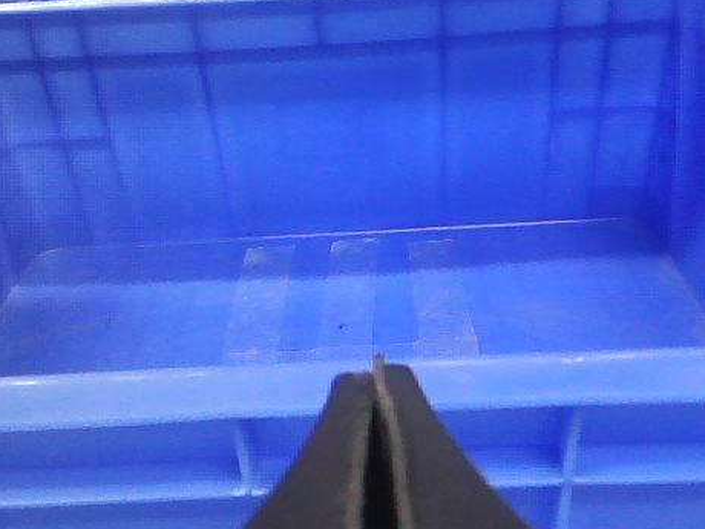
Comparing the point at 397,400 and the point at 135,528, the smaller distance from the camera belongs to the point at 397,400.
Along the camera's viewing axis, the point at 345,13 is 0.411 metres out.
The camera is separated from the point at 3,436 by 0.157 metres.
